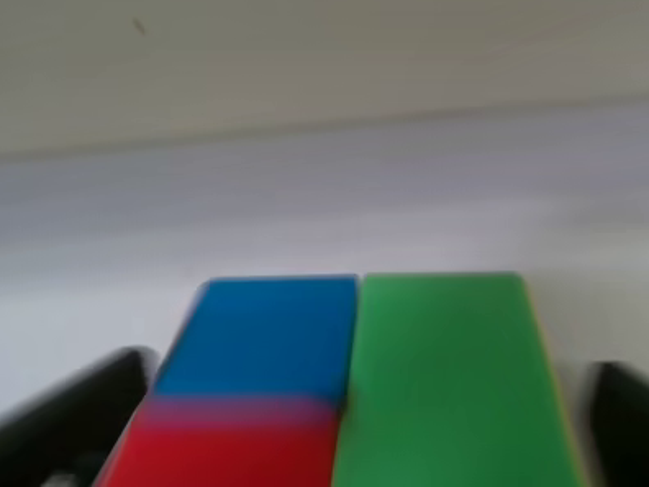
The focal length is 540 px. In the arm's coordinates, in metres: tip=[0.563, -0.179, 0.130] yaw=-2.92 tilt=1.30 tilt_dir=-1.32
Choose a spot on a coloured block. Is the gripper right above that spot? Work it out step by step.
Coloured block: at (349, 374)
Where the gripper would land: (379, 361)
Error right in the picture ≈ -0.003 m
Error up in the picture ≈ -0.012 m
Picture right, in the arm's axes = (cos(yaw), sin(yaw)) = (cos(-2.92), sin(-2.92)) = (-0.976, -0.220)
Picture up, in the arm's axes = (-sin(yaw), cos(yaw)) = (0.220, -0.976)
Move = error right × picture right + error up × picture up = -0.003 × (-0.976, -0.220) + (-0.012) × (0.220, -0.976) = (0.000, 0.012) m
Target = tip + move = (0.563, -0.179) + (0.000, 0.012) = (0.563, -0.167) m
Length of the move = √(0.000² + 0.012²) = 0.012 m
Lined up (within 0.02 m)? 0.012 < 0.02, so yes
